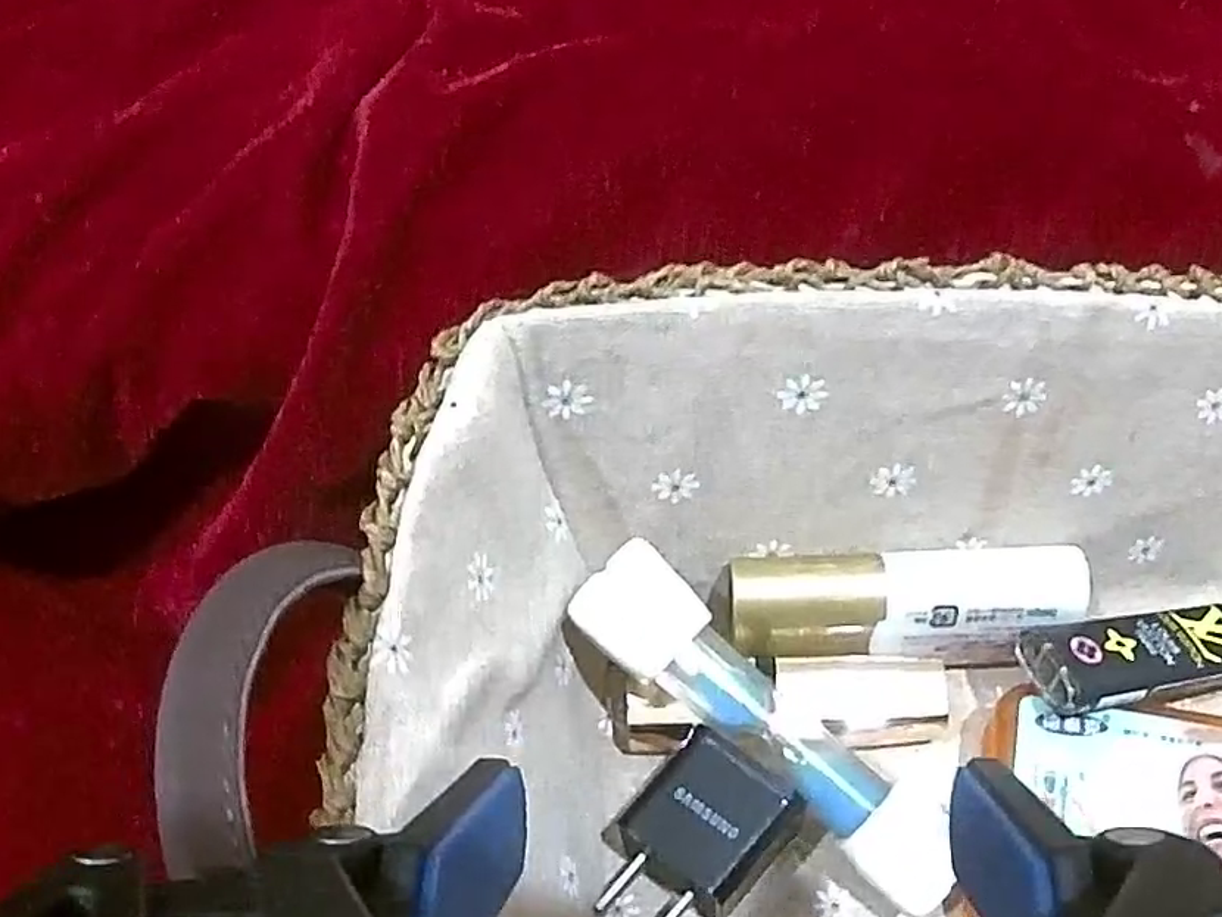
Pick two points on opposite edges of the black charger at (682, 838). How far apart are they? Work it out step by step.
Physical size ~ 2.9 cm
Opposite edges: (636, 796), (745, 896)
Apparent size = sqrt((745 - 636)**2 + (896 - 796)**2) = 148 px
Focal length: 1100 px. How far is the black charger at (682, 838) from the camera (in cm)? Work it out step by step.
Distance = focal length * physical size / apparent size = 1100 * 2.9 / 148 = 21.6 cm
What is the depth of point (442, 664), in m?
0.170
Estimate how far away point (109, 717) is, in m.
0.205
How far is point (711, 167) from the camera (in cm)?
20.4
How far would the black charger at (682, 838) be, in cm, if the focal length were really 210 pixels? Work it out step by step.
Distance = focal length * physical size / apparent size = 210 * 2.9 / 148 = 4.1 cm
